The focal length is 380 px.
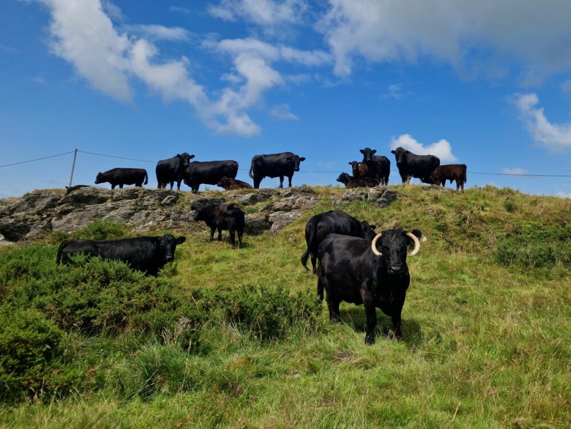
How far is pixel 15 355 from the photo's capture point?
4102mm

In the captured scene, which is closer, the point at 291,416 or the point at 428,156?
the point at 291,416

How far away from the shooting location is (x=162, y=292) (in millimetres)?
6597

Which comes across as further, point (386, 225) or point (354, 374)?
point (386, 225)

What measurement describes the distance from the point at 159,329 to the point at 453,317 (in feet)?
17.0

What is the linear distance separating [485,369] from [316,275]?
22.8ft

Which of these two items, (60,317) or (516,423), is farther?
(60,317)

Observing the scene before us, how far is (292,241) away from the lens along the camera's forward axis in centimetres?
1680

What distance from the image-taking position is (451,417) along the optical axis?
11.9ft

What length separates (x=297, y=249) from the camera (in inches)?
606

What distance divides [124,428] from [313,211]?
1697 centimetres

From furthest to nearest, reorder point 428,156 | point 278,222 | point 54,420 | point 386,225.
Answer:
1. point 428,156
2. point 278,222
3. point 386,225
4. point 54,420

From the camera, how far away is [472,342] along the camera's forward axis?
5.46 m

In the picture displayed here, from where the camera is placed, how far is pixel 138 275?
7.24 meters

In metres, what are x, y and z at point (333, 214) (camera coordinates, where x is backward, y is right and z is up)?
(-11.83, 1.50, -0.01)

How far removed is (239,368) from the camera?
458 centimetres

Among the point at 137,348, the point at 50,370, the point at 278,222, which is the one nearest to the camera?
the point at 50,370

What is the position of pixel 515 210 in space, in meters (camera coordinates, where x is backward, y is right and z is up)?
(-16.76, 10.28, 0.19)

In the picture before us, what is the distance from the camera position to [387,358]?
5.07m

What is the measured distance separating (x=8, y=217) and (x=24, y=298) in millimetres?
19650

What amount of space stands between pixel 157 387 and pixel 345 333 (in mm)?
3284

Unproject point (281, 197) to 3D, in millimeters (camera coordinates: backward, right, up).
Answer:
(-22220, -233, 987)

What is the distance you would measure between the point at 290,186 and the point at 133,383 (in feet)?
64.6
